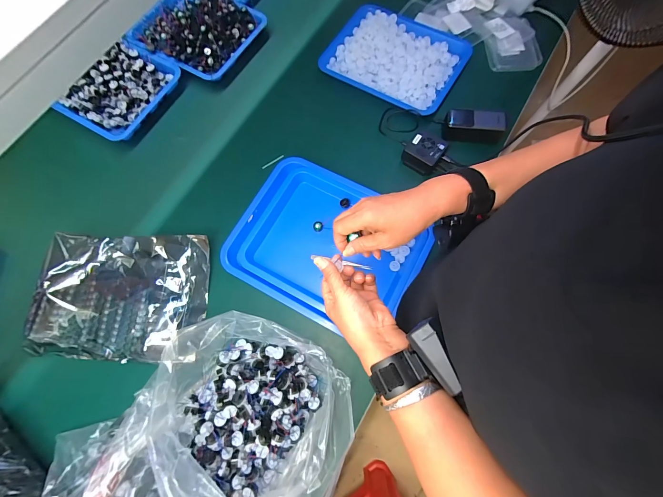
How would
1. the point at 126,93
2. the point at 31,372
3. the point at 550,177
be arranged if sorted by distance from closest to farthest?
the point at 550,177 < the point at 31,372 < the point at 126,93

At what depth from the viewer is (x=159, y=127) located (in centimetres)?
72.8

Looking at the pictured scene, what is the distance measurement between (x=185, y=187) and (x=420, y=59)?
0.71m

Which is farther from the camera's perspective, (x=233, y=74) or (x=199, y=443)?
(x=233, y=74)

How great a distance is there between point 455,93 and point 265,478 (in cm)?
91.0

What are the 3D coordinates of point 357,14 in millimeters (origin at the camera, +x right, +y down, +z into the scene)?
(70, -619, 762)

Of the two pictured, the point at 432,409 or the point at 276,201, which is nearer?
the point at 432,409

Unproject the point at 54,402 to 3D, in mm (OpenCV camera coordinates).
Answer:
(-599, 333, 622)

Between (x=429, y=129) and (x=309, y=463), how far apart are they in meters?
0.74

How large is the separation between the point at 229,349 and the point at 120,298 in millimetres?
253

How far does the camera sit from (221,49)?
73.9 cm

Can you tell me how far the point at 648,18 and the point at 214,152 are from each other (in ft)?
3.25

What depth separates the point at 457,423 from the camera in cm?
26.2

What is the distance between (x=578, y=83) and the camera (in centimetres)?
86.6

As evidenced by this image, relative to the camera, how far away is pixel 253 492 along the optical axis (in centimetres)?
45.5

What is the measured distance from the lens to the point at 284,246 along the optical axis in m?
0.64

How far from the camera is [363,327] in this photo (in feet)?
1.04

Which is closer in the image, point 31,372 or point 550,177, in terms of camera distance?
point 550,177

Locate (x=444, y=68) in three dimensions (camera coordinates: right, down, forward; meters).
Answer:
(0.291, -0.462, 0.739)

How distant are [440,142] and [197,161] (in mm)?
629

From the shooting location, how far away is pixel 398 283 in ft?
1.87

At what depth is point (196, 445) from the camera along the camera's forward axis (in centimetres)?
49.7

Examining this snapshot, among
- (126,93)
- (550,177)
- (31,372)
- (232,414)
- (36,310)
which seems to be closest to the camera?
(550,177)
